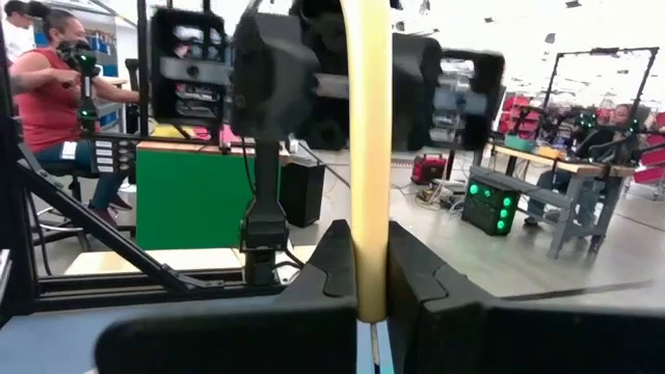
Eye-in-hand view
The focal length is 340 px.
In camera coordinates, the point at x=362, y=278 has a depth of 0.09 meters.
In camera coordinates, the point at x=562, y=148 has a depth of 3.25 meters.
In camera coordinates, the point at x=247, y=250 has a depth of 0.59 meters.
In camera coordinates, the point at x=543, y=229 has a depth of 3.77 meters.
